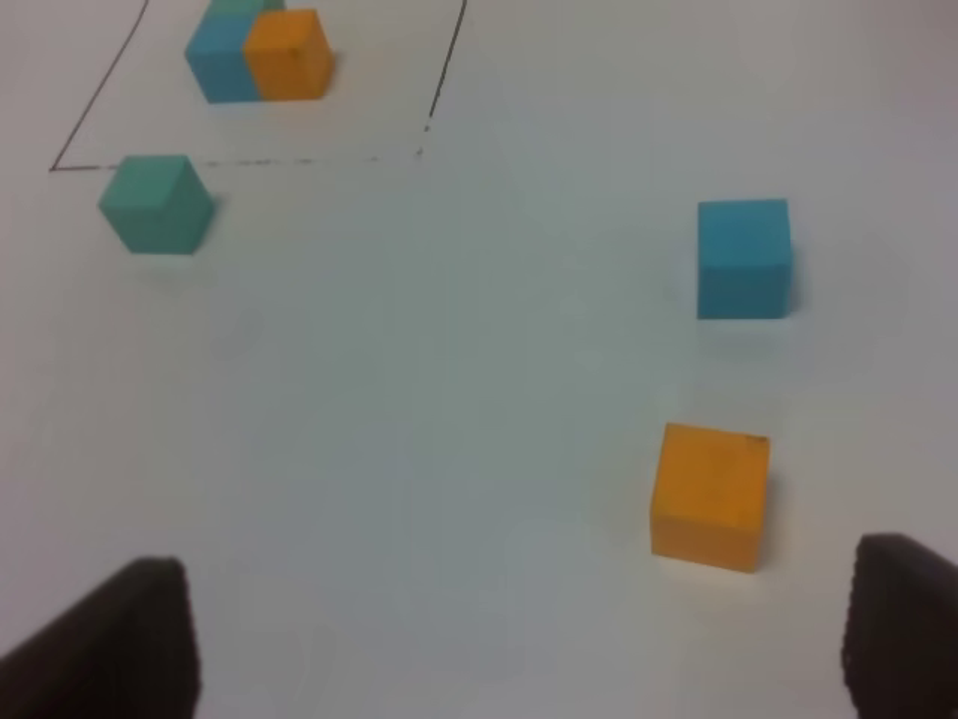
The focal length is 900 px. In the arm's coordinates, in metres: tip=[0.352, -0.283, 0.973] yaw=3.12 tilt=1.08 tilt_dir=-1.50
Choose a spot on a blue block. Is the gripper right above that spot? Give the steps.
Blue block: at (744, 259)
Going straight down, the gripper lands: below the picture
Offset right in the picture: about 0.085 m
Offset up in the picture: about 0.240 m
Picture right, in the arm's axes = (cos(yaw), sin(yaw)) = (cos(3.12), sin(3.12)) = (-1.000, 0.022)
Picture up, in the arm's axes = (-sin(yaw), cos(yaw)) = (-0.022, -1.000)
Move = offset right * picture right + offset up * picture up = 0.085 * (-1.000, 0.022) + 0.240 * (-0.022, -1.000) = (-0.090, -0.238) m
Goal = tip + move = (0.352, -0.283) + (-0.090, -0.238) = (0.262, -0.521) m
Distance to move = sqrt((-0.090)^2 + (-0.238)^2) = 0.254 m
Lined up (within 0.02 m)? 0.254 >= 0.02, so no
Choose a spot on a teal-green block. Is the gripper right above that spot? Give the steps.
Teal-green block: at (157, 204)
Going straight down, the gripper lands: below the picture
Offset right in the picture: about -0.214 m
Offset up in the picture: about 0.337 m
Picture right, in the arm's axes = (cos(yaw), sin(yaw)) = (cos(3.12), sin(3.12)) = (-1.000, 0.022)
Picture up, in the arm's axes = (-sin(yaw), cos(yaw)) = (-0.022, -1.000)
Move = offset right * picture right + offset up * picture up = -0.214 * (-1.000, 0.022) + 0.337 * (-0.022, -1.000) = (0.207, -0.342) m
Goal = tip + move = (0.352, -0.283) + (0.207, -0.342) = (0.559, -0.625) m
Distance to move = sqrt(0.207^2 + (-0.342)^2) = 0.400 m
Lined up (within 0.02 m)? 0.400 >= 0.02, so no
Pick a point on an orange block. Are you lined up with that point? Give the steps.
Orange block: at (711, 496)
Going straight down, the gripper lands: below the picture
Offset right in the picture: about 0.051 m
Offset up in the picture: about 0.125 m
Picture right, in the arm's axes = (cos(yaw), sin(yaw)) = (cos(3.12), sin(3.12)) = (-1.000, 0.022)
Picture up, in the arm's axes = (-sin(yaw), cos(yaw)) = (-0.022, -1.000)
Move = offset right * picture right + offset up * picture up = 0.051 * (-1.000, 0.022) + 0.125 * (-0.022, -1.000) = (-0.054, -0.124) m
Goal = tip + move = (0.352, -0.283) + (-0.054, -0.124) = (0.298, -0.407) m
Distance to move = sqrt((-0.054)^2 + (-0.124)^2) = 0.135 m
Lined up (within 0.02 m)? 0.135 >= 0.02, so no
